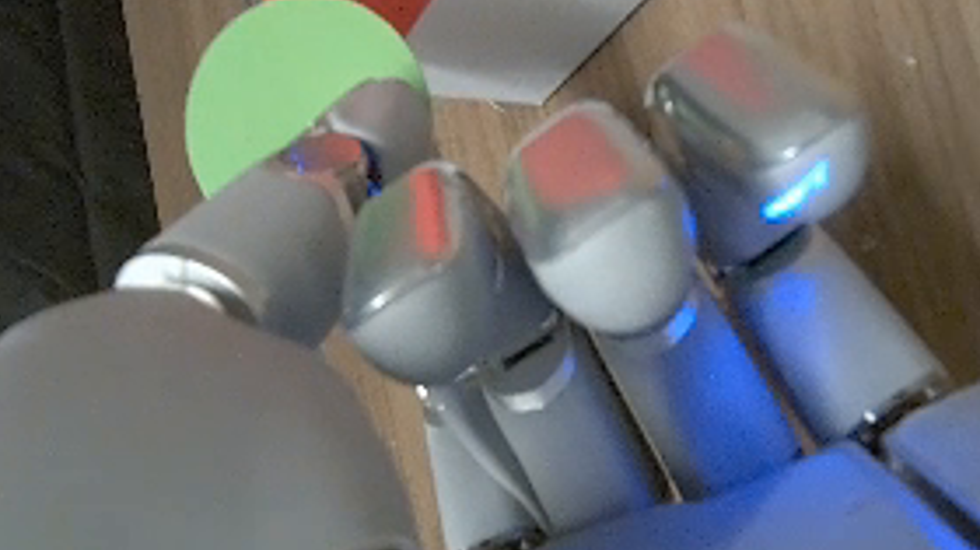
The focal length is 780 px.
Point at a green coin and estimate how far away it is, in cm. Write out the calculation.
Location: (306, 43)
Endpoints: (185, 122), (391, 25)
Span in pixels = sqrt((391 - 185)^2 + (122 - 25)^2) = 228 px
Physical span: about 3.6 cm
Depth = focal length * physical span / span in pixels = 780 * 3.6 / 228 = 12.3 cm
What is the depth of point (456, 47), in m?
0.190
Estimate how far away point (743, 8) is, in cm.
17.8
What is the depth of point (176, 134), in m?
0.556
